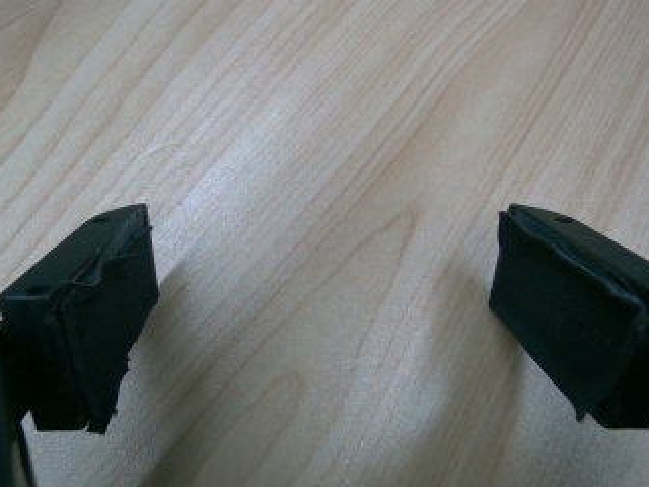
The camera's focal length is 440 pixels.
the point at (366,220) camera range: 11 centimeters
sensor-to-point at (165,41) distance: 13 centimeters
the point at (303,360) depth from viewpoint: 9 centimeters
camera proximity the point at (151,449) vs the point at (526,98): the point at (151,449)
